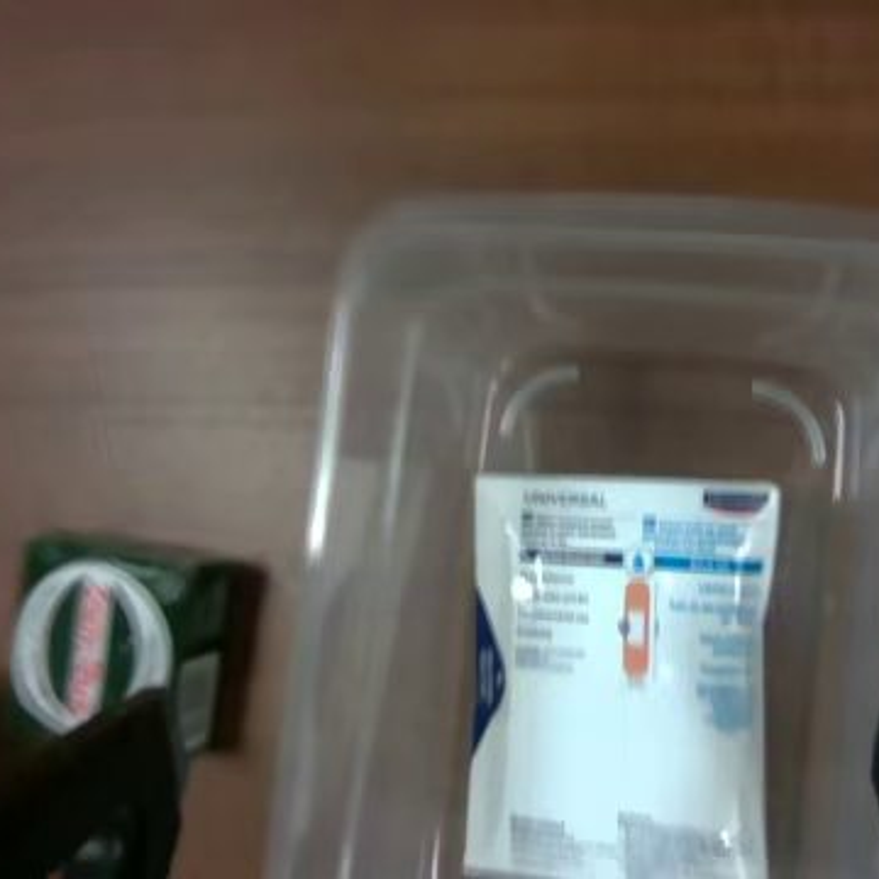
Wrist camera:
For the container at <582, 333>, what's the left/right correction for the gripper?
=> 9 mm to the right
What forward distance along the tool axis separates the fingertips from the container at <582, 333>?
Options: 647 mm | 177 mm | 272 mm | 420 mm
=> 177 mm
